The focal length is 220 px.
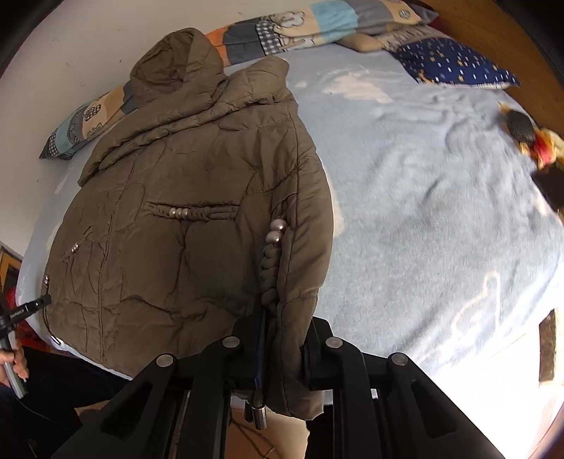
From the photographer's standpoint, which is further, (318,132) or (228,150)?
(318,132)

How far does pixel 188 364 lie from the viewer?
0.068 metres

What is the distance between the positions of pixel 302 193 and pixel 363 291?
0.092 metres

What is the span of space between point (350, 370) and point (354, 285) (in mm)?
110

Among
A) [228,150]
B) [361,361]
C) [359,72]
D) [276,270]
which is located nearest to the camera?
[361,361]

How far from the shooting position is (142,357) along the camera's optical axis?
0.145 metres

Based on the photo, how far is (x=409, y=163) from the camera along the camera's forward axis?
0.663ft

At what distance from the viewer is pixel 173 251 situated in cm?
18.4

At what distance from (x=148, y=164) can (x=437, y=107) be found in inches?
19.25

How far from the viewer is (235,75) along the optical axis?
0.304m

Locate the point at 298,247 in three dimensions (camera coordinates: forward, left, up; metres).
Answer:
(0.108, -0.010, -0.002)

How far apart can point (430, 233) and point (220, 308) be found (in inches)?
7.54

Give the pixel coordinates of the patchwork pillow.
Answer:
(268, 31)

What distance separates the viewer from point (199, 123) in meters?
0.276

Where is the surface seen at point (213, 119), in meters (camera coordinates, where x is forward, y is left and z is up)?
(0.274, 0.096, 0.182)

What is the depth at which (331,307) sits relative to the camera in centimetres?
16.3

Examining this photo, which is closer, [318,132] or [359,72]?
[318,132]

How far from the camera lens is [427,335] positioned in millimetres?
130
